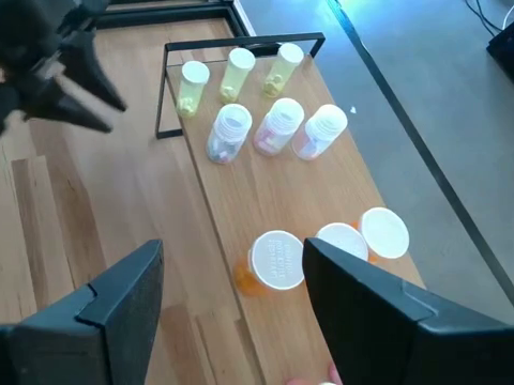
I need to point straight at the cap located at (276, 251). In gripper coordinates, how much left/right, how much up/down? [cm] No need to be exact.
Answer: 4 centimeters to the right, 8 centimeters down.
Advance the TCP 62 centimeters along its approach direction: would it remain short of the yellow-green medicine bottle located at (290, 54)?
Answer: No.
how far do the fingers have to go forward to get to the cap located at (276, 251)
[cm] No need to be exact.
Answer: 14 centimeters.
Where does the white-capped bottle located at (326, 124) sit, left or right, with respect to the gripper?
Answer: Right.
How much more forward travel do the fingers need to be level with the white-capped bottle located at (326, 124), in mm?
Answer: 244 millimeters.
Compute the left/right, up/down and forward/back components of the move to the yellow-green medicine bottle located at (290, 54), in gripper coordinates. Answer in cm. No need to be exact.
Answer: 8 centimeters to the right, 6 centimeters up, 30 centimeters forward.
